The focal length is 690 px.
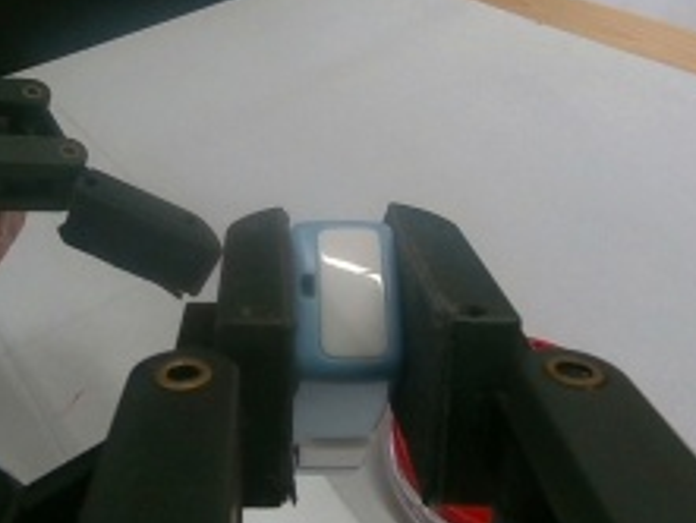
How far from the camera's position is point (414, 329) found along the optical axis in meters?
0.084

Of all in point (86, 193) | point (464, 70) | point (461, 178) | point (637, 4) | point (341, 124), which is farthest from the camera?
point (637, 4)

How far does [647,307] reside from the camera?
0.276m

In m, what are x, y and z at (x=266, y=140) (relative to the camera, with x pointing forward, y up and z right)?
(0.371, 0.067, -0.045)

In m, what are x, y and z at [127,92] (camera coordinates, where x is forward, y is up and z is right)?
(0.416, 0.106, -0.139)

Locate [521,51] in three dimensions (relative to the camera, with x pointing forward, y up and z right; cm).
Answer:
(43.8, 13.2, 10.8)

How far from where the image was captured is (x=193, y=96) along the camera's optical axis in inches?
16.17

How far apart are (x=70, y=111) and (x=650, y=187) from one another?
322 mm

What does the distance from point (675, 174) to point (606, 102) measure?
0.070 metres

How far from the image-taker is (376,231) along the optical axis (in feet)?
0.311

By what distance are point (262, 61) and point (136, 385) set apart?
1.321 feet

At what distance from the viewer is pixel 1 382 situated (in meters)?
0.251

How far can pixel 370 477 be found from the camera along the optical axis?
8.78 inches

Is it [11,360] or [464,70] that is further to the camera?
[464,70]

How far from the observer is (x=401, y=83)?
41.3 centimetres

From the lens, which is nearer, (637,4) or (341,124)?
(341,124)

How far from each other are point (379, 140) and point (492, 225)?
0.086 meters

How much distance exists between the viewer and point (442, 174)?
34.4cm

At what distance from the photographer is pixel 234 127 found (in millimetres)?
381

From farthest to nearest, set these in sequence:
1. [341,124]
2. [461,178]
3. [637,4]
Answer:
[637,4]
[341,124]
[461,178]

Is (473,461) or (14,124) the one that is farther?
(14,124)

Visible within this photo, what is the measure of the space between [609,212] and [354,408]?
258 mm

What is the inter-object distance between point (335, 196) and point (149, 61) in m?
0.199
